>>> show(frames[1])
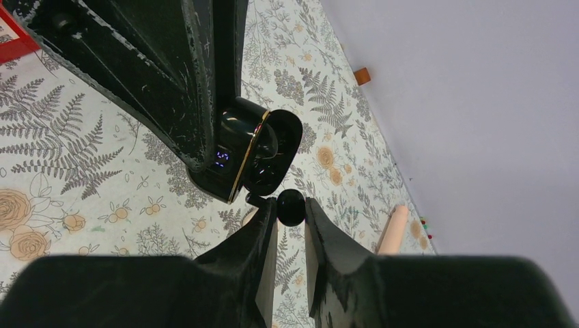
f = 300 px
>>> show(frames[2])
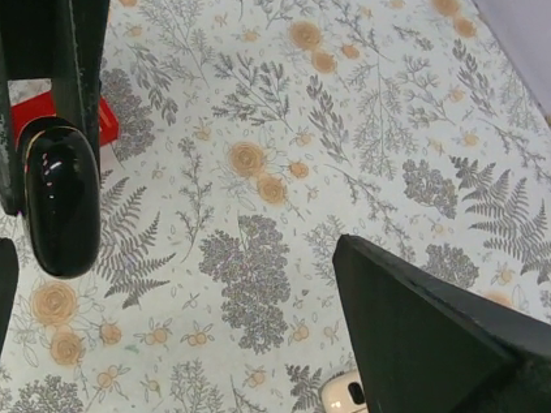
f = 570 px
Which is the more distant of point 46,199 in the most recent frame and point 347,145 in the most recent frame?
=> point 347,145 in the most recent frame
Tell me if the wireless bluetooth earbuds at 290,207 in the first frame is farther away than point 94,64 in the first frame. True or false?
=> True.
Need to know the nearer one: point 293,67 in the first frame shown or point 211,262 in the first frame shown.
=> point 211,262 in the first frame shown
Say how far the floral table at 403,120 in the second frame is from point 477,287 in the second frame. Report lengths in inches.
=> 7.6
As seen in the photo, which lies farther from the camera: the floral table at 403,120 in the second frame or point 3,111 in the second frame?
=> floral table at 403,120 in the second frame
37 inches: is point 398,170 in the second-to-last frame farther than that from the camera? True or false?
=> False.
